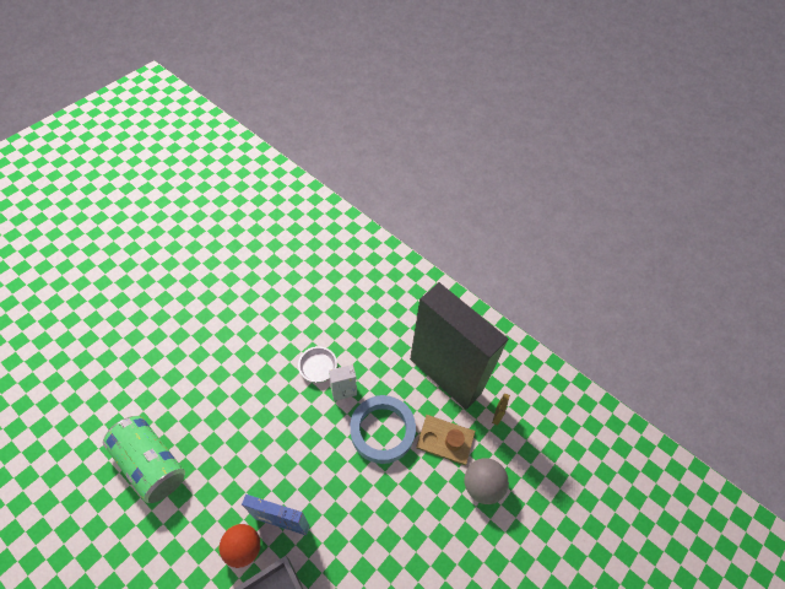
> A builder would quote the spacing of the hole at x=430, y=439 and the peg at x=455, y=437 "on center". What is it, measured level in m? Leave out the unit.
0.038
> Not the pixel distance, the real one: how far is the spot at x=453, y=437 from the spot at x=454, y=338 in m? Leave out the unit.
0.183
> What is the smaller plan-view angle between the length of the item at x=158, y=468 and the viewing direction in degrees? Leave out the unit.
49
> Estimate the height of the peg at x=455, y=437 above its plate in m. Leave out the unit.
0.022
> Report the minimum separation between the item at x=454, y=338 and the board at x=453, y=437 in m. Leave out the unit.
0.032
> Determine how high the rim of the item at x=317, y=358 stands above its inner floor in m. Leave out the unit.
0.013
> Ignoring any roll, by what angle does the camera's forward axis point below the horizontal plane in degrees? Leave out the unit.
58
